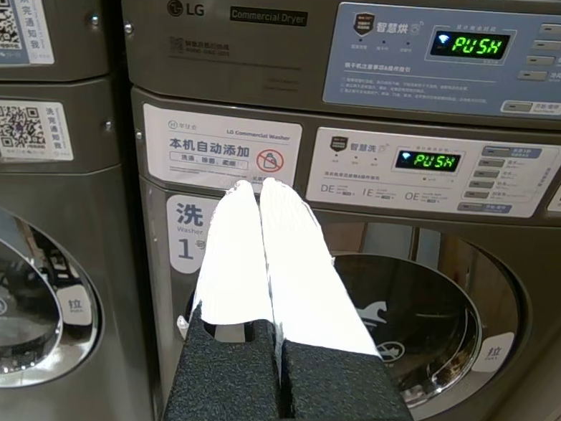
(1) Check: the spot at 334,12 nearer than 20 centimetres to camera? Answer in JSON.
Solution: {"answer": false}
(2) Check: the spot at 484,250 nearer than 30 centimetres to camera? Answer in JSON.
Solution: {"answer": false}
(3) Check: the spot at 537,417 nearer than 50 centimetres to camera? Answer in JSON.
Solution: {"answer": false}
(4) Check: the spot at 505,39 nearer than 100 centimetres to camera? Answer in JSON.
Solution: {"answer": true}
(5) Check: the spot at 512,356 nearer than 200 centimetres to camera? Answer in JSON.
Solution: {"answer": true}
